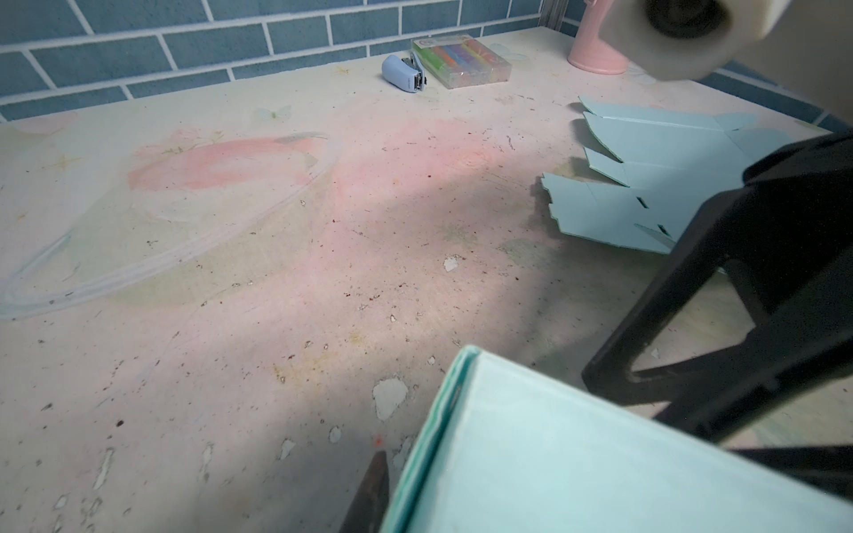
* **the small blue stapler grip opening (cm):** 5.4
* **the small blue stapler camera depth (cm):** 38.8
